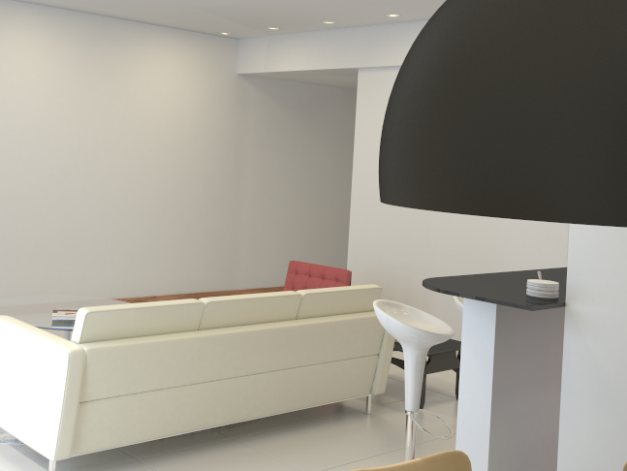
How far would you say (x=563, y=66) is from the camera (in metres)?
1.22

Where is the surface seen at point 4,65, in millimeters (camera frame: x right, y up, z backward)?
(-3082, 1683, -8253)

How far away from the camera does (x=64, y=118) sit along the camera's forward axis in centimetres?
879

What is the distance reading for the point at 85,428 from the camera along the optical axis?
4.56 metres

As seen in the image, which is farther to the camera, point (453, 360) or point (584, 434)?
point (453, 360)

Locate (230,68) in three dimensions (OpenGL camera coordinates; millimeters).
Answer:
(-1013, 2032, -10275)

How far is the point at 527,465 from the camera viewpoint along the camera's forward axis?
15.2ft

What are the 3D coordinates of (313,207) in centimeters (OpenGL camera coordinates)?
(0, 37, -1154)

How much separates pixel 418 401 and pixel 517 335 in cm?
67

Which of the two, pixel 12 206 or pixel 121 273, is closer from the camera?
pixel 12 206

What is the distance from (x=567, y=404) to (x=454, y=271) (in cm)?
440

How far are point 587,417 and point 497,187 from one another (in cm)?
287

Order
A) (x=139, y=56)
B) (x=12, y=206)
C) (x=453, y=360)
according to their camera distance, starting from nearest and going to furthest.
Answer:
1. (x=453, y=360)
2. (x=12, y=206)
3. (x=139, y=56)

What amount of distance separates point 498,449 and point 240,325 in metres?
1.65

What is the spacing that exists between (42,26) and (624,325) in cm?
675

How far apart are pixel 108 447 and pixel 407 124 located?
380 cm

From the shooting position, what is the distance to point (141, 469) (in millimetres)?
4876

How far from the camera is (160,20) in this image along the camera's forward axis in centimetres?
918

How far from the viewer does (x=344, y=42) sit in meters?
9.08

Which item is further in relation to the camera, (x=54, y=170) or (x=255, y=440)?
(x=54, y=170)

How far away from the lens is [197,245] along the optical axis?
10226 mm

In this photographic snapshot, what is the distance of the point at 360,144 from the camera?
29.8 ft

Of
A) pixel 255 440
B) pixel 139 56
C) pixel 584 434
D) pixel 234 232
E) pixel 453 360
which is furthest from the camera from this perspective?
pixel 234 232
